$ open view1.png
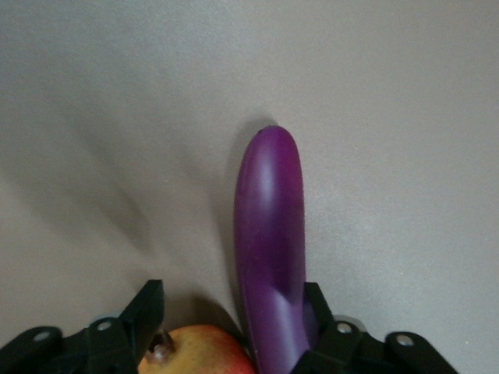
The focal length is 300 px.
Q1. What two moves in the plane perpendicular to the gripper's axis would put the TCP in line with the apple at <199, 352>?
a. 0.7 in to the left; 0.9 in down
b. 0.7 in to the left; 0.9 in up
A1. a

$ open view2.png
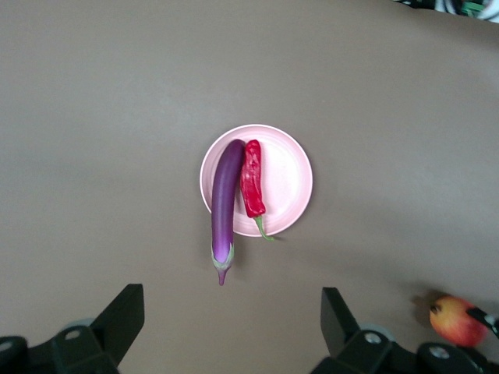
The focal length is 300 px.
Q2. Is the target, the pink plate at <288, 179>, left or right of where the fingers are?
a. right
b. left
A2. a

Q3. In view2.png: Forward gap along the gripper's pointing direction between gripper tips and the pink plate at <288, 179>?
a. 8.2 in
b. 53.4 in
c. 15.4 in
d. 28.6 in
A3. c

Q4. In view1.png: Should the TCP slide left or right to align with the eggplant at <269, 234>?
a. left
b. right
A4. b

